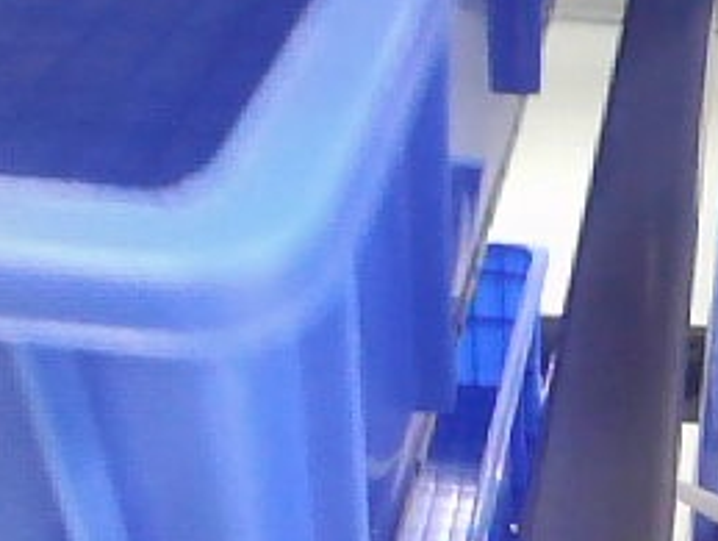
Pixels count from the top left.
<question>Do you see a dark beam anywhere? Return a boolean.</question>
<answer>True</answer>
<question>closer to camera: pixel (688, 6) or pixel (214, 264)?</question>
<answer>Pretty sure it's pixel (214, 264).</answer>
